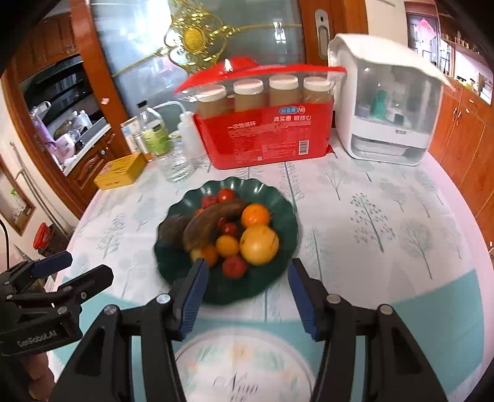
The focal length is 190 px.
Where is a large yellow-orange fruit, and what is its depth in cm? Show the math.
Pixel: (259, 242)
Edge pixels: (259, 224), (259, 265)
Span in the image = 265 − 224 = 41 px
Physical span ≈ 5.4 cm
Distance from the camera = focal length × physical span / span in the image = 190 × 5.4 / 41 = 25.0 cm
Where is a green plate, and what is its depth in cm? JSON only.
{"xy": [173, 263], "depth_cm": 28.3}
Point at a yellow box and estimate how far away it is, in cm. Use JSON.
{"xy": [120, 172], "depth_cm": 45.4}
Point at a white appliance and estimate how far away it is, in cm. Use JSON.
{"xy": [388, 95], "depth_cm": 26.0}
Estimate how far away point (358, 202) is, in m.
0.314
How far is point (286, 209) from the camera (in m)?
0.303
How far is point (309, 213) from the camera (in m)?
0.318
